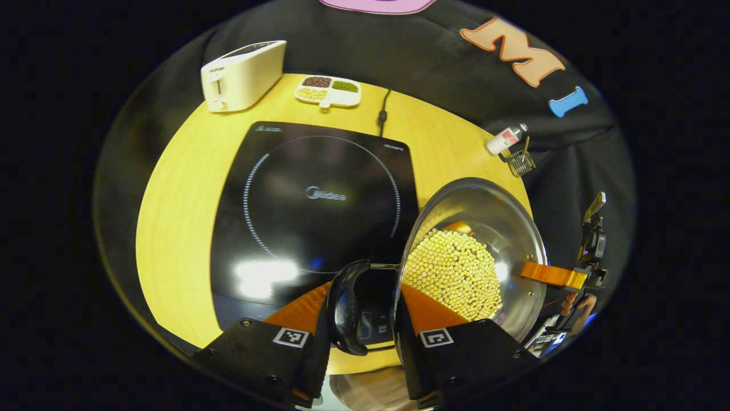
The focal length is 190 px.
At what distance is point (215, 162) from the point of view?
21.8 cm

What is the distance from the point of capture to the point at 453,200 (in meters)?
0.172

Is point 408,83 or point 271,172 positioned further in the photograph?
point 408,83

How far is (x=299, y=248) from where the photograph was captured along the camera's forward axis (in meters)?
0.184

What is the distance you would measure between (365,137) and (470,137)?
1.387 feet

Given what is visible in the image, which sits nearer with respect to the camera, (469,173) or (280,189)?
(280,189)

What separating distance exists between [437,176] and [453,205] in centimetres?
20.9

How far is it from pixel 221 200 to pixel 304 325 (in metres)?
0.194

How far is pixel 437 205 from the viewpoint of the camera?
0.514 ft

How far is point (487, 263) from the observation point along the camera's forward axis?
7.88 inches

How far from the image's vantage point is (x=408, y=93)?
44.7cm

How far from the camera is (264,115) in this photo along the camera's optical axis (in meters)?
0.277

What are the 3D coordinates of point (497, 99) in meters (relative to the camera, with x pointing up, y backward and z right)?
(0.424, -0.384, 0.450)

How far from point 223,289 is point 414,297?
0.651 ft

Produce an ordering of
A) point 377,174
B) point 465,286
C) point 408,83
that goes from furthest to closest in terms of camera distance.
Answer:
1. point 408,83
2. point 377,174
3. point 465,286

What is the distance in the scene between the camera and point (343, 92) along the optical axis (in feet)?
1.150

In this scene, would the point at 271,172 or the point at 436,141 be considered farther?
the point at 436,141

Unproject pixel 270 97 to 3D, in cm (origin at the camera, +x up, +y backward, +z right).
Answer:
(28.4, -29.6, -21.4)

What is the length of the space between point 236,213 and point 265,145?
112mm

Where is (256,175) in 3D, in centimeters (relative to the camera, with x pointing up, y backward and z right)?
(4.7, -19.5, -13.6)

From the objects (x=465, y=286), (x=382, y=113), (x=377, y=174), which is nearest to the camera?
(x=465, y=286)

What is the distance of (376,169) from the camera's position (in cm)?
25.2

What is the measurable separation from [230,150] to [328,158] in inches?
7.30
